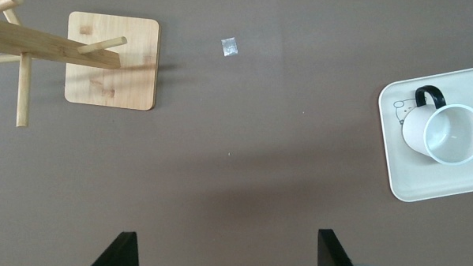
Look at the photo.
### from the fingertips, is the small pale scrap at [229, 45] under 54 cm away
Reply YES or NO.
YES

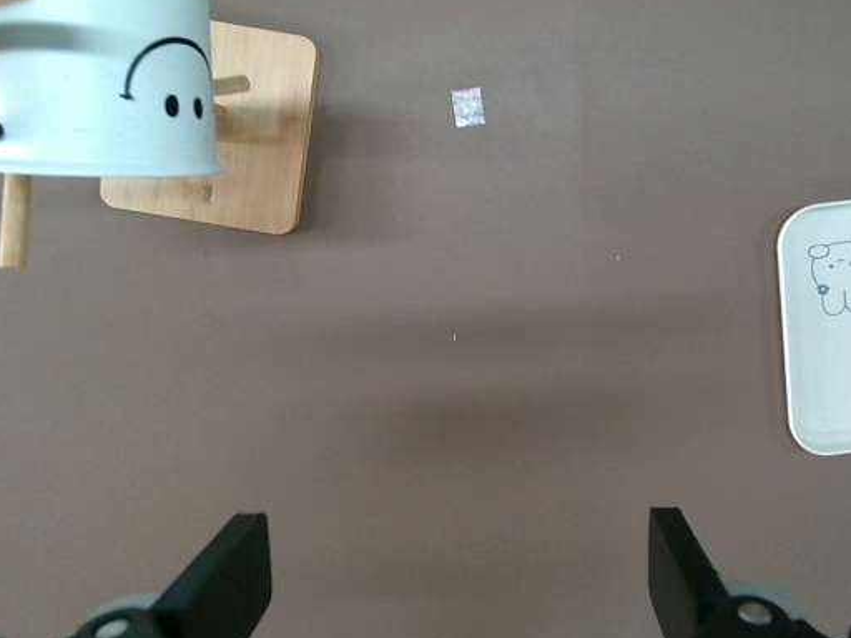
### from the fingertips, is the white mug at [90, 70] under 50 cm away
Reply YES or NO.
YES

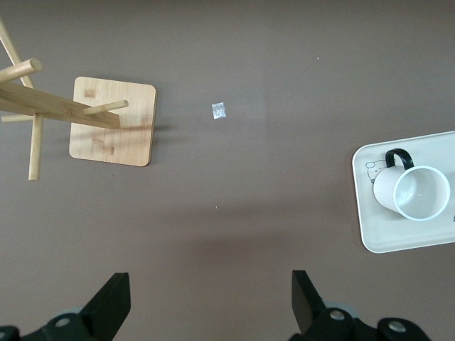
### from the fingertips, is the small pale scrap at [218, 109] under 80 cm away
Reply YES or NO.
YES

